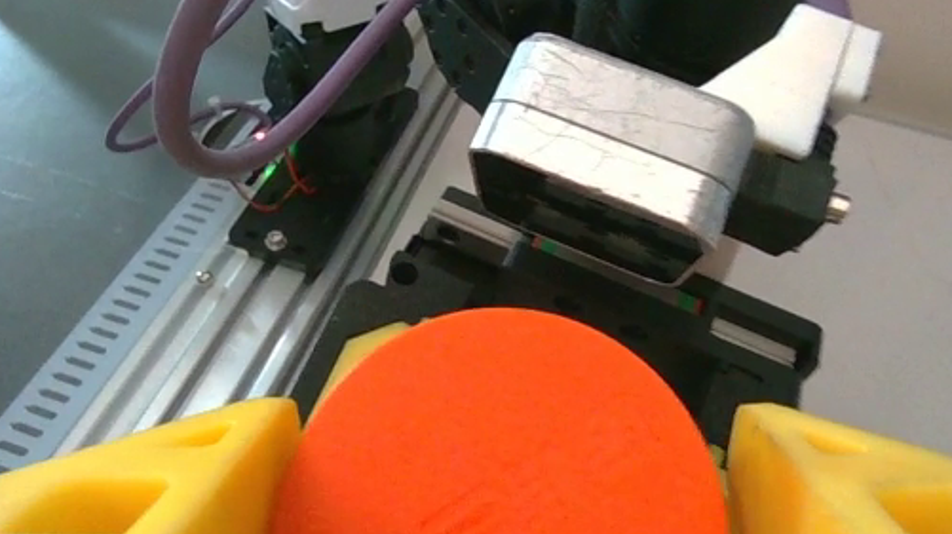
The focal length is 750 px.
Question: How big is the gap between the gripper tips and the cap at (502, 476)? Roughly is fine. Don't use digits.
Answer: seventeen millimetres

